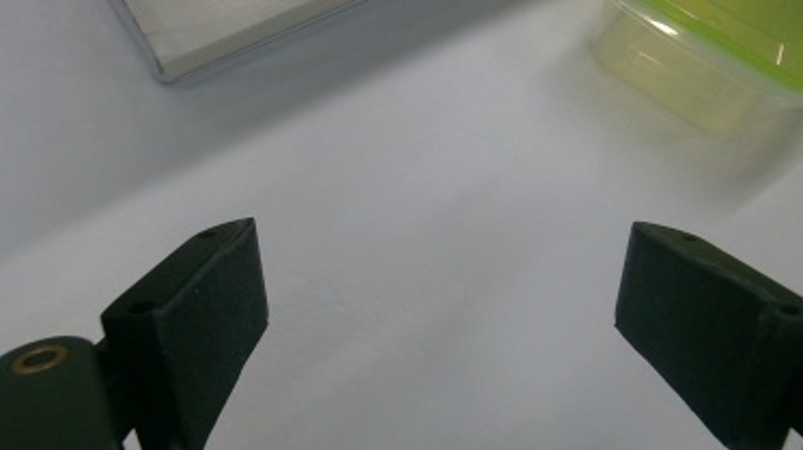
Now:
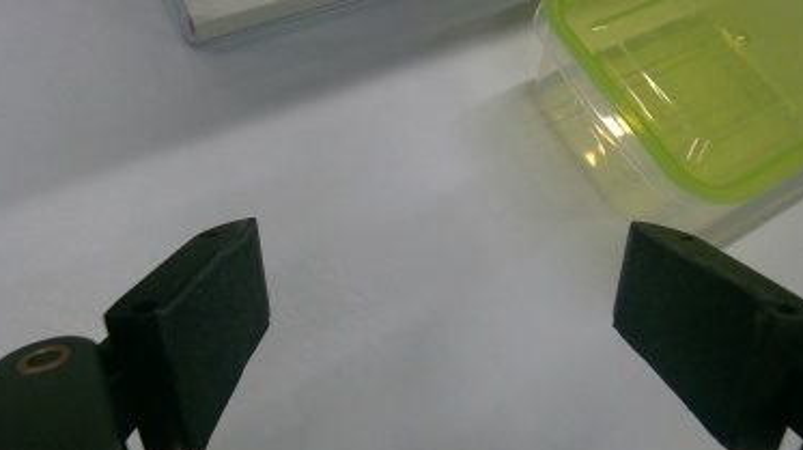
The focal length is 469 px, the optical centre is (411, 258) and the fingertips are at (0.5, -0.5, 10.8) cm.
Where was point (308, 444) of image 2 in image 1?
[310, 449]
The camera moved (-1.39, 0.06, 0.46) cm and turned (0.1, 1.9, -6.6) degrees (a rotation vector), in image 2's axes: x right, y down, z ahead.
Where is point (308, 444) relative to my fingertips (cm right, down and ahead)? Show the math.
Match in image 1: (310, 449)
Lens distortion: small
With the camera's turn undone = (310, 449) rotated by (-0.1, -1.9, 6.6) degrees = (272, 438)
Disparity in x = 272 - 308 = -36 px
Pixels from centre = 272 - 411 = -139 px
Depth = (focal length × move right - pixels from centre × move ahead) / disparity = (469 × (-1.39) - (-139) × 0.46) / (-36) = (-651.91 - (-63.94)) / (-36) = -587.97 / (-36) = 16.3 cm
Right of the camera = (x - centre x) × depth / focal length = (308 - 411) × 16.3 / 469 = -3.6 cm
Down from the camera = (y - centre y) × depth / focal length = (444 - 258) × 16.3 / 469 = 6.5 cm
Offset = (right, down, depth) - fingertips = (-3.6, 6.5, 16.3) - (0.5, -0.5, 10.8) = (-4.1, 7.0, 5.5) cm
Between the fingers? no
